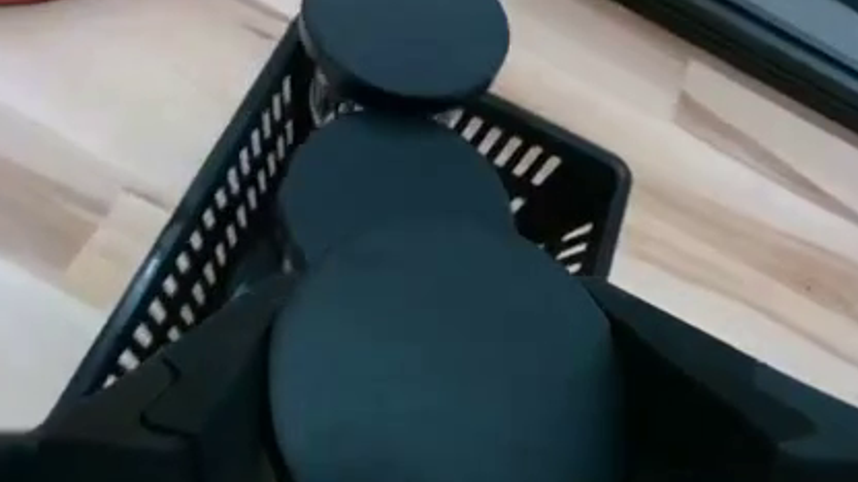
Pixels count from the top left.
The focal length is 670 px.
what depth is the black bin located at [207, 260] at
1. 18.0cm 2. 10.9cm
1

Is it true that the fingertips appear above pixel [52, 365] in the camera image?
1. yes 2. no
1

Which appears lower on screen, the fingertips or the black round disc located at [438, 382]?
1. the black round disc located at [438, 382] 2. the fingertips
1

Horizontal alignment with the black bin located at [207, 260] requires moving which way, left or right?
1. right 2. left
2

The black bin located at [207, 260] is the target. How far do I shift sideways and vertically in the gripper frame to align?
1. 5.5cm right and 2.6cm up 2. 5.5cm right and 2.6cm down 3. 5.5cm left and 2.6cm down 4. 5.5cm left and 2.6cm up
3

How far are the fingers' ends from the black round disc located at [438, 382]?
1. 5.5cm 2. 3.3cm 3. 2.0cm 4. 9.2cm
2

